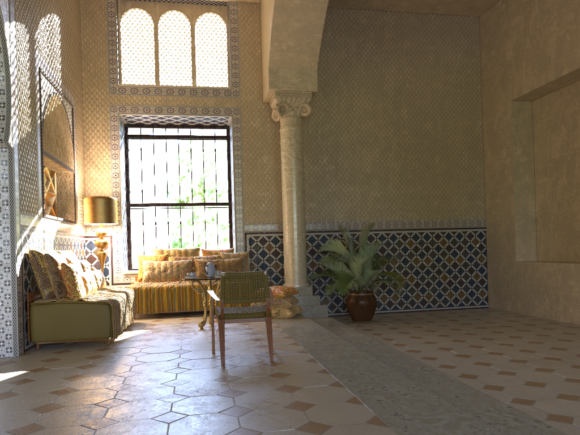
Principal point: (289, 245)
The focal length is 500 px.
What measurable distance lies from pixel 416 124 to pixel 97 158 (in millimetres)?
8513

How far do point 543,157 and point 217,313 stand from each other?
32.9 ft

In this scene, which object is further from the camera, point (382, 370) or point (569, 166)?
point (569, 166)

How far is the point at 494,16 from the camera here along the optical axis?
13667 mm

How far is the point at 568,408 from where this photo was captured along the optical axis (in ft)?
18.3

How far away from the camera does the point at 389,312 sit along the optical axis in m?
13.8

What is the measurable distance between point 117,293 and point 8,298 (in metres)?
2.34

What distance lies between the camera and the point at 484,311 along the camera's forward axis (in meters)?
13.7

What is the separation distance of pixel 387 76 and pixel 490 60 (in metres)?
2.92

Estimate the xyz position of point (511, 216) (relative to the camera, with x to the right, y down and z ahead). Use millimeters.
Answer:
(5821, -758, 13165)

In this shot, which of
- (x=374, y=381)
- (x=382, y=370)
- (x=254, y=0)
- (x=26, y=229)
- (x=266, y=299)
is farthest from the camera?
(x=254, y=0)

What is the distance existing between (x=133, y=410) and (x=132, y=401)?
301 mm

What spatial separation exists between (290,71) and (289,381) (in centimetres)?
875

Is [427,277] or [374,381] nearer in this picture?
[374,381]

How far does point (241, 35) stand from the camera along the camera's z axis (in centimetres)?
1312

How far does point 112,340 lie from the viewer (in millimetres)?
8645

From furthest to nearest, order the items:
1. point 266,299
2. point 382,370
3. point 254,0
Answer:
point 254,0 → point 266,299 → point 382,370

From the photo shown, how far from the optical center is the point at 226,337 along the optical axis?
862 cm

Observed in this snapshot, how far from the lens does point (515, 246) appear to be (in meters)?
13.1

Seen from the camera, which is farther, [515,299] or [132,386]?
[515,299]

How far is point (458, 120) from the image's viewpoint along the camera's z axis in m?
14.2

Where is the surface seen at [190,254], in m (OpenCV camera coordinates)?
(-2.50, 0.21, 12.56)

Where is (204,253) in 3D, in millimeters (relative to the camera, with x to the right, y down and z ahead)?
(-2164, 202, 12730)
